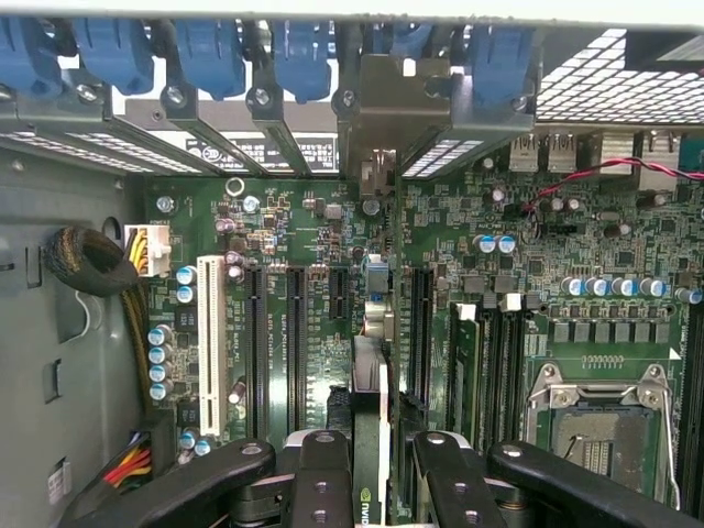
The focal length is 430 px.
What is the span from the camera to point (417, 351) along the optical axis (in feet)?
0.710

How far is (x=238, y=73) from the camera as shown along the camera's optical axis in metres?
0.093

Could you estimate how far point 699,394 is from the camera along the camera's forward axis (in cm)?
22.3

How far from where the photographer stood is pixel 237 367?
0.217m

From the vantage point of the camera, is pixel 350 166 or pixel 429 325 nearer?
pixel 350 166

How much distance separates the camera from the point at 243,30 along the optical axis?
0.302ft

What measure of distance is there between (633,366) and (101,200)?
269 millimetres

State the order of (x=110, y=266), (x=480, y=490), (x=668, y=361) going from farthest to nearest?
(x=668, y=361)
(x=110, y=266)
(x=480, y=490)

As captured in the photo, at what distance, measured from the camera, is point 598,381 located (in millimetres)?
222

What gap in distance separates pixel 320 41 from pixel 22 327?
133mm

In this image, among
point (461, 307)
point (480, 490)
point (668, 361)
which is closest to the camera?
point (480, 490)

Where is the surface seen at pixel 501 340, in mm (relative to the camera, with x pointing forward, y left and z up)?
(217, -75, -36)

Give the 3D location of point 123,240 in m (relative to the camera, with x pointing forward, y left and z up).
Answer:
(0.203, 0.107, 0.014)

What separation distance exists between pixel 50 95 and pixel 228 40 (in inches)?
1.78

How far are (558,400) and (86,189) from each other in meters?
0.238

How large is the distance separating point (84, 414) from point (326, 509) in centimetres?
14.7

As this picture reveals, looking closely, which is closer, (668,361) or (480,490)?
(480,490)

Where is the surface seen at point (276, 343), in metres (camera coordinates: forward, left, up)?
(0.217, 0.037, -0.037)

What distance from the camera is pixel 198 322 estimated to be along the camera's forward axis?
0.672 feet

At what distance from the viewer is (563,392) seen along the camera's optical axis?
0.714 feet

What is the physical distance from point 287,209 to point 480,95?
0.131m

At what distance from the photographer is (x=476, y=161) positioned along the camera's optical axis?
20.9cm

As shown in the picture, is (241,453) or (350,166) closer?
(241,453)
